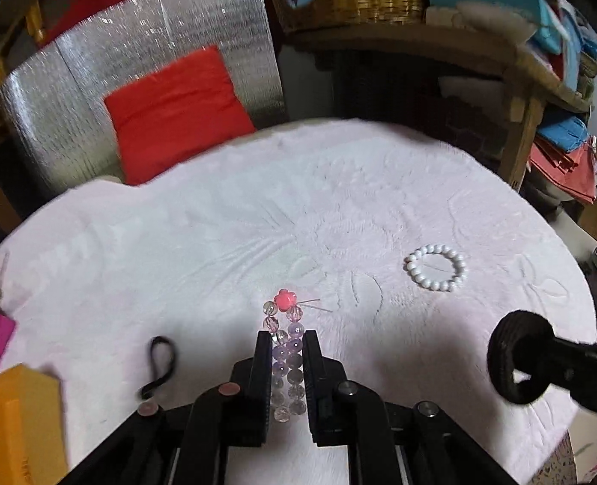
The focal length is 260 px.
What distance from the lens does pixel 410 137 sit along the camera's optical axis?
480 millimetres

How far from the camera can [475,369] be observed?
0.543 ft

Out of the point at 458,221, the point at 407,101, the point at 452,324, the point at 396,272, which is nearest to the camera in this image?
the point at 452,324

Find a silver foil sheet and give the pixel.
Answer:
(70,106)

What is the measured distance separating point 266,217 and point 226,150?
0.957 ft

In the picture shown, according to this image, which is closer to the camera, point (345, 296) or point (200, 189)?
point (345, 296)

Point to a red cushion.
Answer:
[174,112]

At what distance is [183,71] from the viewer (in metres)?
0.642

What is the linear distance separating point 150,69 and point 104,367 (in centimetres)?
87.7

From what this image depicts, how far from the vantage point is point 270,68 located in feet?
2.623

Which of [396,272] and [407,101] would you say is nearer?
[396,272]

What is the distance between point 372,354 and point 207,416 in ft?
0.544

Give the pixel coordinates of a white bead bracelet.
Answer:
(434, 268)

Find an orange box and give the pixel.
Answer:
(20, 444)

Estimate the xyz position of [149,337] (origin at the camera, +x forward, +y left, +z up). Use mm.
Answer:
(225, 152, -95)

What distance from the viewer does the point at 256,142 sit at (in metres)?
0.548

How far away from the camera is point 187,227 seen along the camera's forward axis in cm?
35.3

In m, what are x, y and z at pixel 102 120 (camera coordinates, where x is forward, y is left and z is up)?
(0.650, 0.659, 0.449)

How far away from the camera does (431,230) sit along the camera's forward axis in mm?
287

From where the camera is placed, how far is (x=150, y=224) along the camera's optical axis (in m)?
0.383
